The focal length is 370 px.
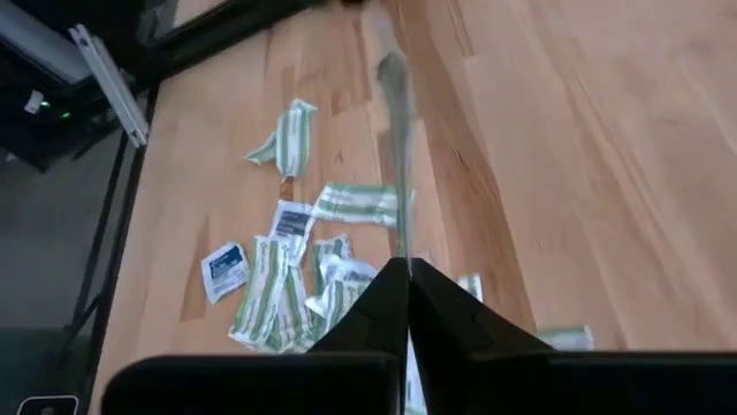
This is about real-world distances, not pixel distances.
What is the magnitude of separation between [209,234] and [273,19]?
0.286 meters

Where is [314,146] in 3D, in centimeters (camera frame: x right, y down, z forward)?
(-6.0, -5.9, 36.3)

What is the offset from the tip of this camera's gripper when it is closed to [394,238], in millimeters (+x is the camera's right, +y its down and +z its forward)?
(4, 6, 181)

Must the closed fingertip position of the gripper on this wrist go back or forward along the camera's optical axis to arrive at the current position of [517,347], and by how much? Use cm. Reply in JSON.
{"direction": "back", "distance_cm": 5.1}

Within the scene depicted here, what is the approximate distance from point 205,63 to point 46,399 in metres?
0.423

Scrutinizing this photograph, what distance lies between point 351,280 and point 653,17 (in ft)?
0.981

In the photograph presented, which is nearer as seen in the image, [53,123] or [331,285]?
[331,285]

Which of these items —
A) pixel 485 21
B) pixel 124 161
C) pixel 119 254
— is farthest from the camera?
pixel 124 161

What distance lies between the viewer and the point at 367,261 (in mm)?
291

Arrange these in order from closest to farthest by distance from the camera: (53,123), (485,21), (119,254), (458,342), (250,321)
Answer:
(458,342), (250,321), (485,21), (119,254), (53,123)

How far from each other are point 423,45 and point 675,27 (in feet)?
0.642

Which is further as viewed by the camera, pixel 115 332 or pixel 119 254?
pixel 119 254

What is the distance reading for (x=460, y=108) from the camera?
313 mm

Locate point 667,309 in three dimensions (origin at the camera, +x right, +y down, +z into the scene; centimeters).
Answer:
(16.2, 5.7, 20.5)

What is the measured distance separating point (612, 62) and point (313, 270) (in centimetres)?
27.9

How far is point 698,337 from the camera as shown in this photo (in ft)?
0.640

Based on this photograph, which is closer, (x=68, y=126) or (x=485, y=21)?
(x=485, y=21)

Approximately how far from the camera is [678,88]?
0.813 feet

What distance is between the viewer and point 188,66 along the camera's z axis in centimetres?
51.9

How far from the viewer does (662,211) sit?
0.736 ft

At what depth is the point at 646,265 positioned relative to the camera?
21.7cm

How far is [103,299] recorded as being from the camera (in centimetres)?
40.3

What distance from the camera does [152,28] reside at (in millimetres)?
546

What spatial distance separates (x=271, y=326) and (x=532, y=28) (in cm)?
33.1

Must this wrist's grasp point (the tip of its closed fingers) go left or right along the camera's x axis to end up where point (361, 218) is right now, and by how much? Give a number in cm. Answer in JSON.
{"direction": "left", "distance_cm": 2.3}

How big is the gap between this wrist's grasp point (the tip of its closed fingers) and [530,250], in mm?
165

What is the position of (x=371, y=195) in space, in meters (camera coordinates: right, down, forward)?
(-0.004, -0.010, 0.313)
